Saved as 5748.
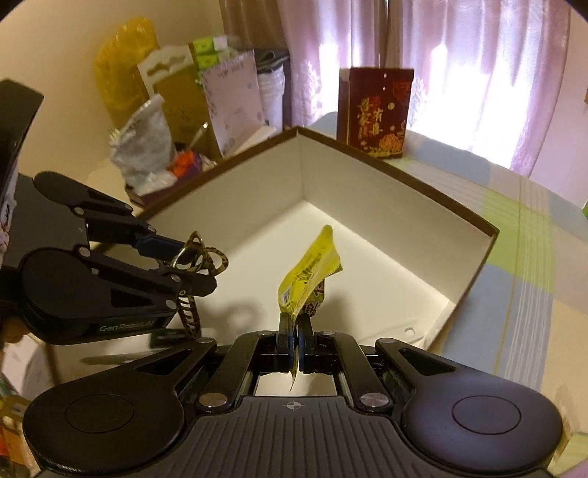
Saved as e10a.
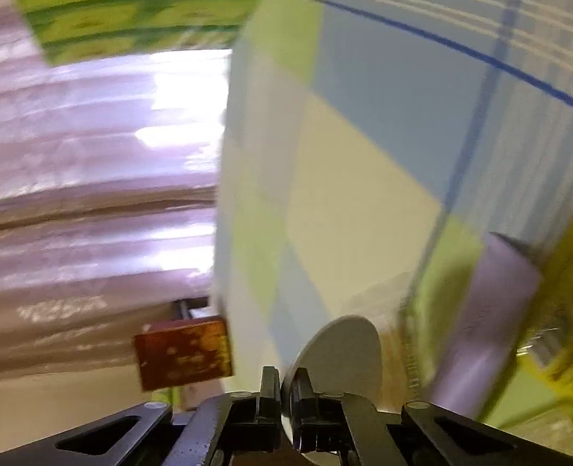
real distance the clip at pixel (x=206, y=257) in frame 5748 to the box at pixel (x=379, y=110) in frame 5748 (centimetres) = 33.1
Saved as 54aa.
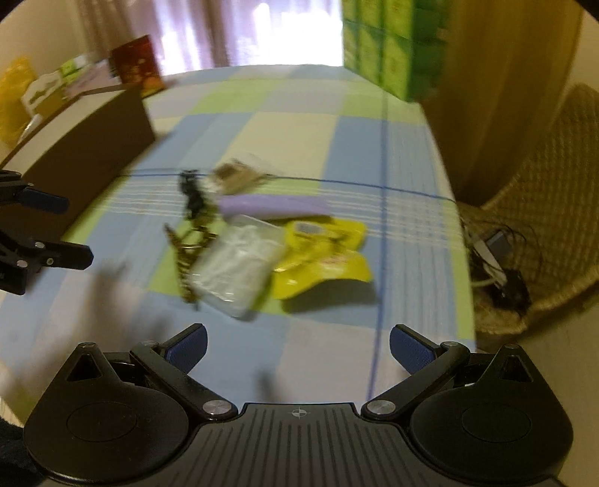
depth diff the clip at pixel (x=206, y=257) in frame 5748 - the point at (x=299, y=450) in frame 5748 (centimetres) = 15.9
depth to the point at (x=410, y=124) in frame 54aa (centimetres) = 40.6
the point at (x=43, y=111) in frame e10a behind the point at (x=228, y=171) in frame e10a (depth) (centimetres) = 57.4
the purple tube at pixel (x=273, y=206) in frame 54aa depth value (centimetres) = 28.6
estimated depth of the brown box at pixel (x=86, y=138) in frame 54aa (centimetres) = 29.2
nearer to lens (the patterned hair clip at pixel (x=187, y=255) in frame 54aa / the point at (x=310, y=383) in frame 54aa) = point at (x=310, y=383) in frame 54aa
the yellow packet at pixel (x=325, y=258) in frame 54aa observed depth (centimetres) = 23.4
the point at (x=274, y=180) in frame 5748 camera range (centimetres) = 32.6
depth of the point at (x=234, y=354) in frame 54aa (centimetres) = 22.0
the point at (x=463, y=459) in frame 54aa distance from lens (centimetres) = 3.5
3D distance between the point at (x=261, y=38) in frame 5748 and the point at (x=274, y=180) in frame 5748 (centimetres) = 155.3
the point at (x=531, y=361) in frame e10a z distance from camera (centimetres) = 14.4
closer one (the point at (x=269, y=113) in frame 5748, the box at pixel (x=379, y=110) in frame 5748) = box at pixel (x=379, y=110) in frame 5748
